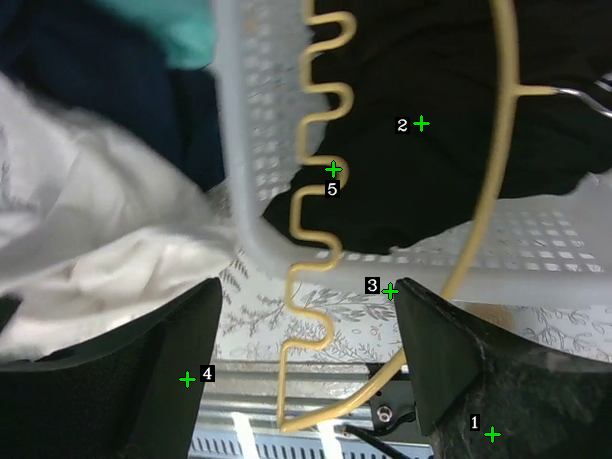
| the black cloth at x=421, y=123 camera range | 8.6in |
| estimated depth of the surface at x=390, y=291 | 8.8in |
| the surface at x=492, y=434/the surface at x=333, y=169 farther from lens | the surface at x=333, y=169 |
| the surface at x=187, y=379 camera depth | 4.1in |
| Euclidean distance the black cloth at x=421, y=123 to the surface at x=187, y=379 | 7.3in |
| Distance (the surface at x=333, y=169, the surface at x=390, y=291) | 3.3in |
